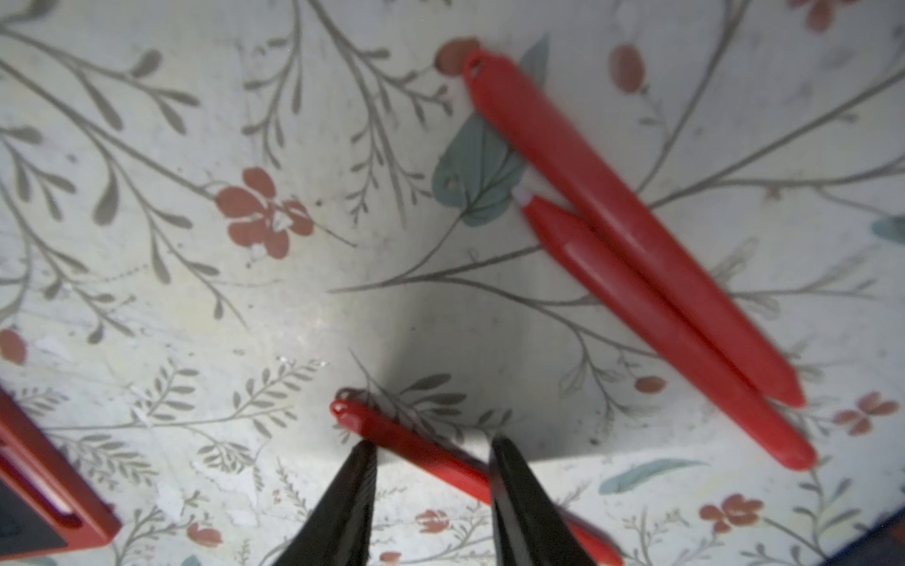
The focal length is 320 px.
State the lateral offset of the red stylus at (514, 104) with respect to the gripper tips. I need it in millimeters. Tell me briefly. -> Around 13 millimetres to the right.
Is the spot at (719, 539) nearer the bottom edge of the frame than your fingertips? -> Yes.
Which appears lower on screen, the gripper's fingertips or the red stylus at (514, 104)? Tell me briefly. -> The gripper's fingertips are lower in the picture.
